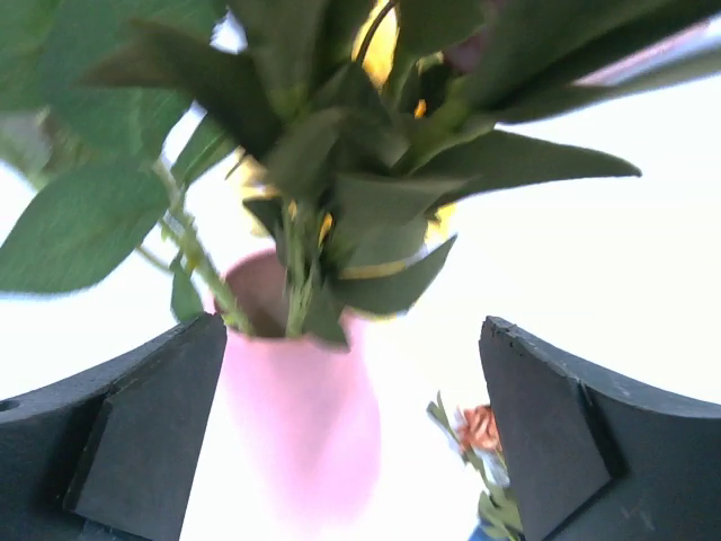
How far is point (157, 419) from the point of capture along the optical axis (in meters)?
0.100

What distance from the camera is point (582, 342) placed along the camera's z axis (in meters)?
0.552

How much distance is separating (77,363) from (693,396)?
2.240 ft

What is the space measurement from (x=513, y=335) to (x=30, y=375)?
51.4 cm

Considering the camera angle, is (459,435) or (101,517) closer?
(101,517)

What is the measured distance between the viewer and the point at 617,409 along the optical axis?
0.240ft

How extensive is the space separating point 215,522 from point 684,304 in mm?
580

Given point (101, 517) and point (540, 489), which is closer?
point (101, 517)

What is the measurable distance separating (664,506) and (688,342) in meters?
0.638

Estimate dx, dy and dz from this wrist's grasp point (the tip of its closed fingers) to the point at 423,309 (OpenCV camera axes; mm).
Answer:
(69, 21, 329)

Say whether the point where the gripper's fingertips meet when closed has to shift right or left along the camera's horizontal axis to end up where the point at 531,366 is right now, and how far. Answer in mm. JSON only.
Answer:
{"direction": "right", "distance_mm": 45}

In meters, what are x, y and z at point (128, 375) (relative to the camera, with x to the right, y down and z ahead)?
(-0.049, 0.022, 0.092)

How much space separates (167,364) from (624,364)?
584mm

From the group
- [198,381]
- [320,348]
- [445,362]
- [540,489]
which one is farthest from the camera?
[445,362]

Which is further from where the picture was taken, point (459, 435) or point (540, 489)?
point (459, 435)

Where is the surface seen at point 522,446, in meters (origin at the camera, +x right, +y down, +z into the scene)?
(0.041, 0.045, 0.114)

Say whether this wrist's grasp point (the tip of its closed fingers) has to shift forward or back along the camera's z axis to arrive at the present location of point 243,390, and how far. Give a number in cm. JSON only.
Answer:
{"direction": "forward", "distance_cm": 9.1}

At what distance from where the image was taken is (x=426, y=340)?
1.663 feet

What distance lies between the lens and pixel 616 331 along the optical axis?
0.550m

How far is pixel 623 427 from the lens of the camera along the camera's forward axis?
71mm

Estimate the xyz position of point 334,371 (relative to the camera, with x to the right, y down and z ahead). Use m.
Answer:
(-0.015, 0.054, 0.243)

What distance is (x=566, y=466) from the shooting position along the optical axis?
0.295 ft

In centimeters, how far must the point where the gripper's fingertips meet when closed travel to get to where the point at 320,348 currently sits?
8.3

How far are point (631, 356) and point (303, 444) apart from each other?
1.556 feet

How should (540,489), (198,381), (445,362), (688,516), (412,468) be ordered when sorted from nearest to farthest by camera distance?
(688,516) → (540,489) → (198,381) → (412,468) → (445,362)

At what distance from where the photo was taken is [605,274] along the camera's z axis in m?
0.487

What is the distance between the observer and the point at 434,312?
1.582ft
